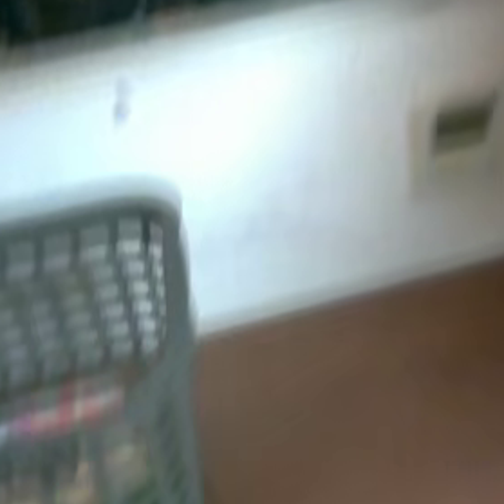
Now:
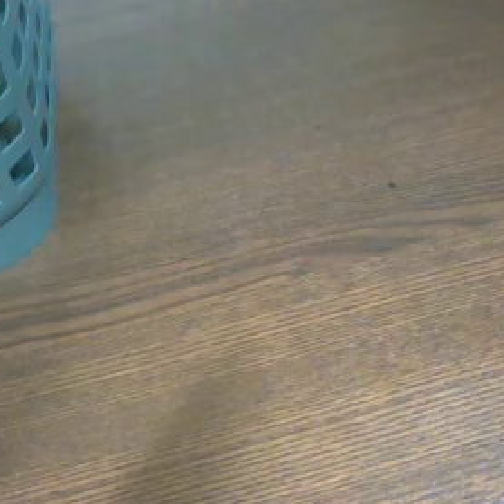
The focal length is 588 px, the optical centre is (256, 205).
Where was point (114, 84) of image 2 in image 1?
[225, 455]
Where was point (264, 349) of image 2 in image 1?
out of view
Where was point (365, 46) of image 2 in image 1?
[393, 429]
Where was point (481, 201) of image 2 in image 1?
out of view
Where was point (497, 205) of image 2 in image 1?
out of view
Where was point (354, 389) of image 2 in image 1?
out of view
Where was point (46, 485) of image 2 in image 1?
out of view
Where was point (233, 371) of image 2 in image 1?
out of view
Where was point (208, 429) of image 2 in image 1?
out of view
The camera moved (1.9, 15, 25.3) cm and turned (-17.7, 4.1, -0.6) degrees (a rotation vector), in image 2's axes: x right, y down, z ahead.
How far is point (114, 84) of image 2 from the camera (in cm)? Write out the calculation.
Same point in image 1: (225, 455)
Lens distortion: small
Corrected for the turn = (225, 455) rotated by (17.7, -4.1, 0.6) degrees = (185, 260)
Disparity in y = 260 - 84 = 176 px
Pixels from centre = 260 - 205 = 55 px
Depth = (focal length × move down - pixels from centre × move ahead) / disparity = (588 × 15 - 55 × 25.3) / 176 = (8820 - 1391.5) / 176 = 7428.5 / 176 = 42.2 cm
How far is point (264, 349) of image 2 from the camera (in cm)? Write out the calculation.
Same point in image 1: out of view, so can't triangulate
Depth by eye ≈ 25.5 cm
